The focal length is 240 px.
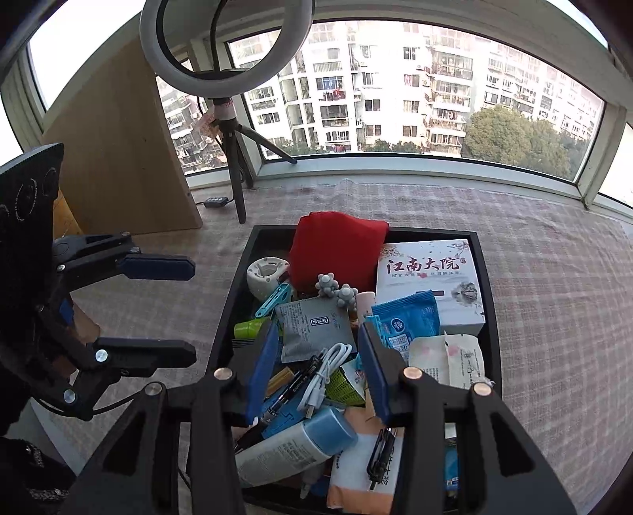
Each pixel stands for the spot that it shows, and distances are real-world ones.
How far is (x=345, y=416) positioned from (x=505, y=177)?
0.543 meters

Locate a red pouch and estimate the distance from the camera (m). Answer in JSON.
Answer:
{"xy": [332, 250], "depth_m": 0.276}

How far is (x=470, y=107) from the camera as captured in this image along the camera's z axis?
326 millimetres

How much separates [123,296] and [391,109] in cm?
63.9

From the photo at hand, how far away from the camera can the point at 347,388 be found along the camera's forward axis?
0.191 m

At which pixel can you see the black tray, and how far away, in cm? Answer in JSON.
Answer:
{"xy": [237, 293], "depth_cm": 28.8}

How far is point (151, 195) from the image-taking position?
39.6cm

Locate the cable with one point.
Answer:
(321,372)

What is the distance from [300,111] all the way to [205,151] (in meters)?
0.244

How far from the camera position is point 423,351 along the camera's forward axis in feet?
0.629

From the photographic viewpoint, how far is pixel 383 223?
0.985 feet

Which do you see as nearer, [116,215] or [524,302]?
[524,302]

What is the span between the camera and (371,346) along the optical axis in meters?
0.097

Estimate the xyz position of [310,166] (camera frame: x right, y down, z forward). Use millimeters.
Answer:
(-14, -199, 471)

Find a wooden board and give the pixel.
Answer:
[115, 151]

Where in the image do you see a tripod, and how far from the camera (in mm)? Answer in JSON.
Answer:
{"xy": [234, 131], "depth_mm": 336}

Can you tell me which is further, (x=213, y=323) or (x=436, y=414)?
(x=213, y=323)

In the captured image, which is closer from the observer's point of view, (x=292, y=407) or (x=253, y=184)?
(x=292, y=407)

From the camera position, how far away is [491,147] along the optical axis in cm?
37.7

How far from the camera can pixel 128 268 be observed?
13.1 centimetres

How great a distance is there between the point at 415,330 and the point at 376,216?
22.7 centimetres

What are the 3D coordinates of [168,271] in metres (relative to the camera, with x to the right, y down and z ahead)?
(-0.102, 0.005, 0.145)

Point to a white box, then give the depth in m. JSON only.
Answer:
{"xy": [431, 277], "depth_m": 0.250}
